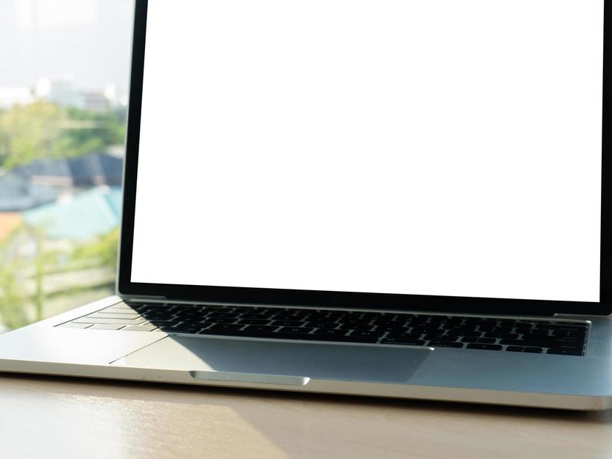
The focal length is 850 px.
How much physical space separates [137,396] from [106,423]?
0.05 metres

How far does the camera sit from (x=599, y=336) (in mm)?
559

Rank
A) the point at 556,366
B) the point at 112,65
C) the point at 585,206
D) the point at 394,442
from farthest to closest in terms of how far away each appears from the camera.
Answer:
the point at 112,65 → the point at 585,206 → the point at 556,366 → the point at 394,442

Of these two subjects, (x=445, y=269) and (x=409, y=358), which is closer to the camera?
(x=409, y=358)

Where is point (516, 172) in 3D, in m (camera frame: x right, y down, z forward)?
(0.15, -0.04, 0.63)

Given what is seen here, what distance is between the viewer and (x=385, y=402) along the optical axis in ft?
1.48

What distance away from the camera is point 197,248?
665 millimetres

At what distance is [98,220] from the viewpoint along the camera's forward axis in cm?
190

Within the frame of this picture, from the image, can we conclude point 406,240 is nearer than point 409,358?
No

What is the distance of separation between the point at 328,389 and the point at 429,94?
283mm

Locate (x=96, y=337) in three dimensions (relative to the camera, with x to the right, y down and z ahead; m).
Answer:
(-0.14, 0.07, 0.54)

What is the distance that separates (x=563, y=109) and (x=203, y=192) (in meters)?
0.27

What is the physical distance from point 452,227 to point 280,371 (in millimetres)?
218

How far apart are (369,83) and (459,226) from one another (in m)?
0.13

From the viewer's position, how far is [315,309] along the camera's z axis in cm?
65

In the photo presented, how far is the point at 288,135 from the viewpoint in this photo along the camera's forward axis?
667 millimetres

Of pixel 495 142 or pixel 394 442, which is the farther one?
pixel 495 142

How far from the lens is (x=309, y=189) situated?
0.66 m

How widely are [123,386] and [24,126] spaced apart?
1587mm

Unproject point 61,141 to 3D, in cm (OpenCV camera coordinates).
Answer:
(-56, -20, 191)

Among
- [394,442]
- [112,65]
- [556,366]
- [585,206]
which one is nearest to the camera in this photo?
[394,442]

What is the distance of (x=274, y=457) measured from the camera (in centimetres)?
36

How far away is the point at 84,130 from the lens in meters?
1.89
